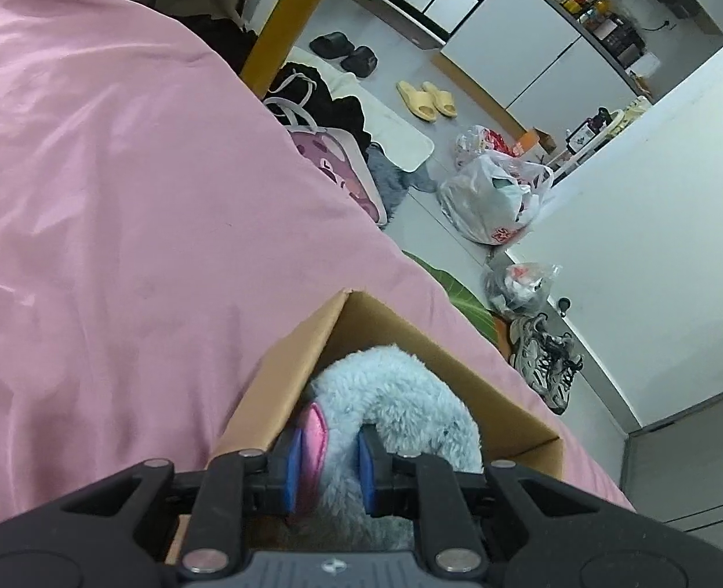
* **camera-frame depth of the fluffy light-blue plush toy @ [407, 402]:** 0.145 m
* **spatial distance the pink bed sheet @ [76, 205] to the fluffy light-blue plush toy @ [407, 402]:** 0.234 m
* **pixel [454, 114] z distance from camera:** 1.768 m
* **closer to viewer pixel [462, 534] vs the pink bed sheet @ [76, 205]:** Pixel [462, 534]
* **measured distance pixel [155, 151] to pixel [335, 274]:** 0.165 m
